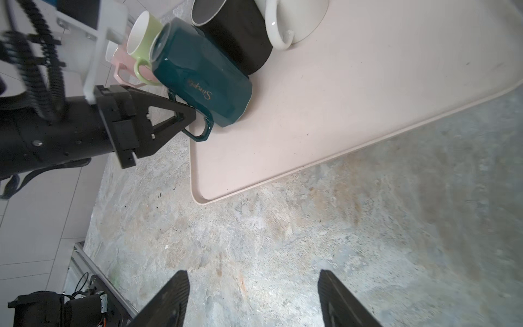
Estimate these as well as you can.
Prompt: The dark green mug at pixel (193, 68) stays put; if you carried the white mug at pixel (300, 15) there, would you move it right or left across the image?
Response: Left.

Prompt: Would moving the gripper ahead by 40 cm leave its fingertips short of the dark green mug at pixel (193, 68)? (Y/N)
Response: N.

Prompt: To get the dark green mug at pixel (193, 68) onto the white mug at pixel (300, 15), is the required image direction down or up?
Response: Up.

